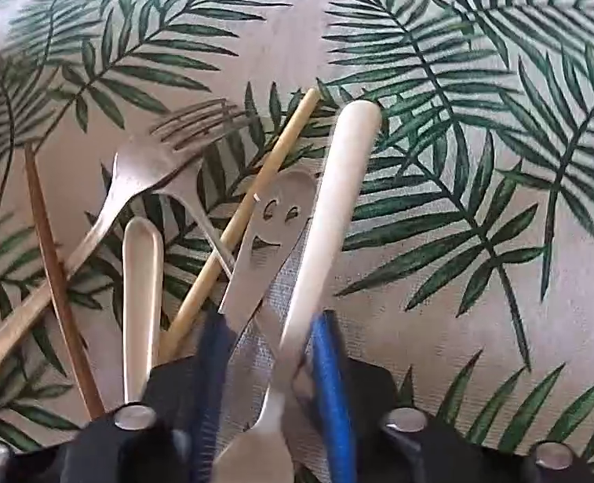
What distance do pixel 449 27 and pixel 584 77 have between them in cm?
6.4

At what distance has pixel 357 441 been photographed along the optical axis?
0.261 ft

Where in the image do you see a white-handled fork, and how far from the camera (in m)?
(328, 221), 0.136 m

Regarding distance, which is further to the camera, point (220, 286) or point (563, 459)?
point (220, 286)

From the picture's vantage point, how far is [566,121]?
16.3 centimetres

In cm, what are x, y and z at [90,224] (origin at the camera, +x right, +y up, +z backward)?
(-7.5, 0.6, -16.5)

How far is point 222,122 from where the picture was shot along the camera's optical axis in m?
0.178

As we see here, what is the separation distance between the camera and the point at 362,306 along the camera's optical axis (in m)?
0.141

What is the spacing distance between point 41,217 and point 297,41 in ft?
0.427

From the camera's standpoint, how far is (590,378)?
0.120 metres

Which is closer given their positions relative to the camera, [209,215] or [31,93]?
[209,215]

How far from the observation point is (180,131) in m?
0.166

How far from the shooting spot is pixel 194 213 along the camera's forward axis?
0.156m

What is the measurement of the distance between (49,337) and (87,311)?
17 mm

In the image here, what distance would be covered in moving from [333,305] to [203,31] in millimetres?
144

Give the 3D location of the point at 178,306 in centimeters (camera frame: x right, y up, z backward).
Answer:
(-3.7, -2.1, -14.6)

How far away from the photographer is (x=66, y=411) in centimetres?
13.3

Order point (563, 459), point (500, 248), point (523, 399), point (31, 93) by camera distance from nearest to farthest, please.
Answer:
point (563, 459), point (523, 399), point (500, 248), point (31, 93)
